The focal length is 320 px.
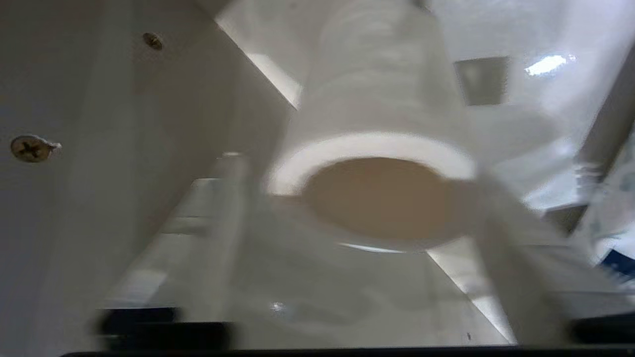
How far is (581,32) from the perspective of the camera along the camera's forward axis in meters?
0.139

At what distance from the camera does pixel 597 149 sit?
0.584 feet

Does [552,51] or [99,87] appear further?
[552,51]

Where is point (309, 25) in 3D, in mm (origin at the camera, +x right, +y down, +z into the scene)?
(-3, -76, 157)

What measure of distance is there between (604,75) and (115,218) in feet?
0.707

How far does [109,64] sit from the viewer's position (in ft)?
0.365

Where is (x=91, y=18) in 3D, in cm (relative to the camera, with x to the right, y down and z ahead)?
(-7.9, -5.7, 11.2)

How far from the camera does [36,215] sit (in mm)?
81

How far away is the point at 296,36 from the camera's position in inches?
6.37

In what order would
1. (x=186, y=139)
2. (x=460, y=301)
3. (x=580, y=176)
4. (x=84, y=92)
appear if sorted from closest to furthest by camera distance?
(x=84, y=92), (x=186, y=139), (x=580, y=176), (x=460, y=301)

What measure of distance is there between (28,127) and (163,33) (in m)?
0.068

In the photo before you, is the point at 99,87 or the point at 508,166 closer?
the point at 99,87

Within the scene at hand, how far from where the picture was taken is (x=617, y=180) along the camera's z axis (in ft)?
0.532

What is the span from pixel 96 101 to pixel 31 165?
0.029 m

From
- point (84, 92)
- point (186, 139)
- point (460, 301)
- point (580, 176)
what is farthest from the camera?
point (460, 301)

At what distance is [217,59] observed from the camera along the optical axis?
0.154 metres

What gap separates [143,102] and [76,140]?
29 millimetres

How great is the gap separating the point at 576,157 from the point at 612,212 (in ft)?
0.118

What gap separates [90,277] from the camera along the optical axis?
3.36 inches

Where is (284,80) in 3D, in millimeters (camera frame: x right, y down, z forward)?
(-18, -56, 180)

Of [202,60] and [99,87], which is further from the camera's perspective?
[202,60]

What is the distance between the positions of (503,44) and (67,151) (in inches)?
7.01

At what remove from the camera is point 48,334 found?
0.075m
